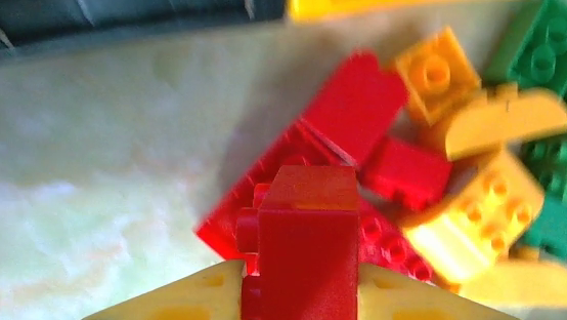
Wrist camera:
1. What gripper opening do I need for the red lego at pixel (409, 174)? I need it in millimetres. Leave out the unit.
35
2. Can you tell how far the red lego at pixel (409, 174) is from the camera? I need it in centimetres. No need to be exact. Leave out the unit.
17
